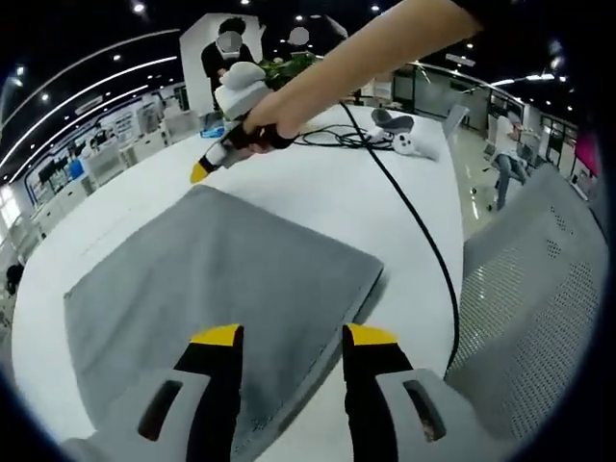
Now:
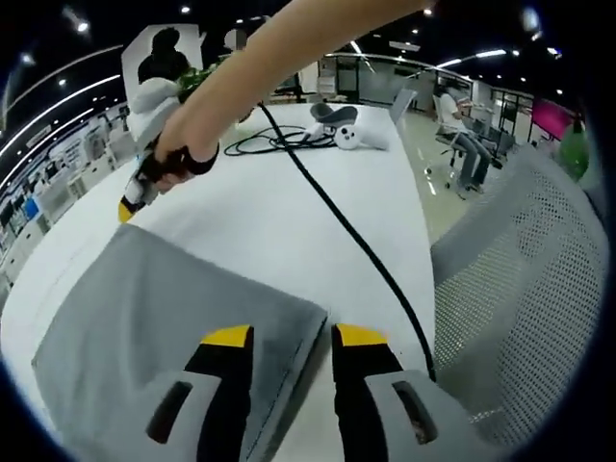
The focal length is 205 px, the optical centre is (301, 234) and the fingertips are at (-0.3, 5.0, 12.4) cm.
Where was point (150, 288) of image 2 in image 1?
[229, 238]
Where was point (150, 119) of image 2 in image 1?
[241, 97]
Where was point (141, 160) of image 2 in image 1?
[229, 128]
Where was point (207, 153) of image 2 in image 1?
[293, 132]
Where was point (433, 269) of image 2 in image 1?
[463, 262]
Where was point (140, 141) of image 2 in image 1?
[228, 113]
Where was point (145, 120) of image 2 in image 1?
[236, 97]
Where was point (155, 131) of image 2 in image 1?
[245, 107]
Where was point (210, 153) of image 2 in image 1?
[295, 132]
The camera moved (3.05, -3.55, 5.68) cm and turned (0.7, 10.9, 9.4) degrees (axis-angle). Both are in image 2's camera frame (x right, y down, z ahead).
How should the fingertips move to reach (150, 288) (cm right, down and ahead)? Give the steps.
In image 1: (229, 238)
Lens distortion: too large to triangulate
Depth ≈ 17.7 cm
Right of the camera ≈ -17.0 cm
Down from the camera ≈ 6.1 cm
Offset = (right, down, depth) − fingertips = (-17.0, 6.1, 17.7) − (-0.3, 5.0, 12.4) = (-16.7, 1.1, 5.3) cm
Between the fingers? no
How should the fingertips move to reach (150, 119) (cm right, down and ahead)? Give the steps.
In image 1: (241, 97)
Lens distortion: too large to triangulate
Depth ≈ 14.8 cm
Right of the camera ≈ -16.3 cm
Down from the camera ≈ -12.3 cm
Offset = (right, down, depth) − fingertips = (-16.3, -12.3, 14.8) − (-0.3, 5.0, 12.4) = (-16.0, -17.3, 2.4) cm
Between the fingers? no
